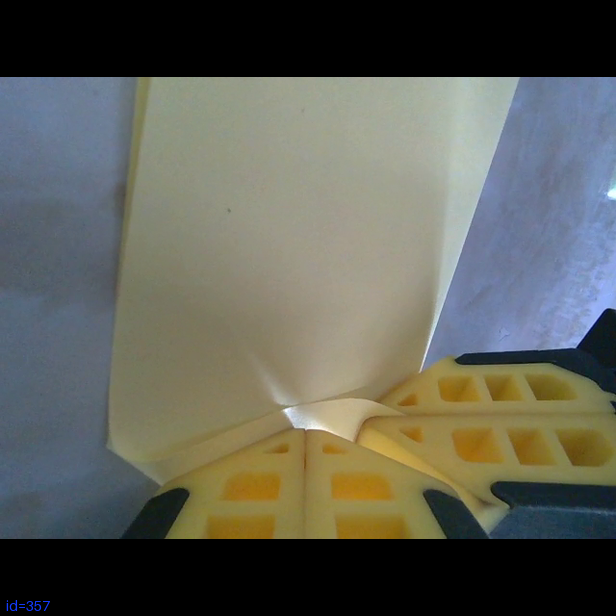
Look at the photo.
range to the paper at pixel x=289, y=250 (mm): 74
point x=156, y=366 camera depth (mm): 62
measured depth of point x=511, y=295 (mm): 174
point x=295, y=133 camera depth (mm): 66
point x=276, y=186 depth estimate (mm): 67
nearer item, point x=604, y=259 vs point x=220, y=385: point x=220, y=385
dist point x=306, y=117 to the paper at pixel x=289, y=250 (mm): 24
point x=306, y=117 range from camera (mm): 67
